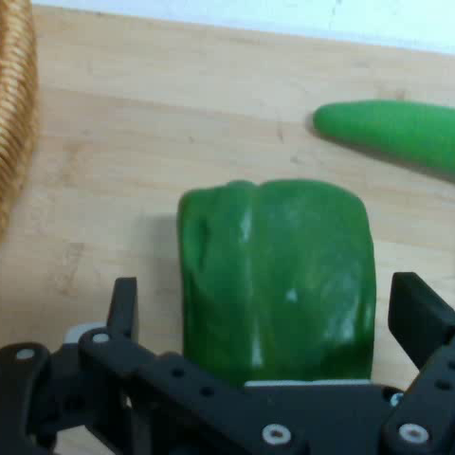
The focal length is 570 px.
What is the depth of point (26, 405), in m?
0.110
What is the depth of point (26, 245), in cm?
25.4
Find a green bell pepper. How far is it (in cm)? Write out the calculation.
Position in the image: (276, 276)
Opposite edges: (182, 285), (375, 276)
Size in pixels = sqrt((375 - 182)^2 + (285 - 276)^2) = 193 px
Physical size: about 6.1 cm
Depth = focal length * physical size / size in pixels = 570 * 6.1 / 193 = 18.0 cm
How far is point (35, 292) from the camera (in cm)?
24.7
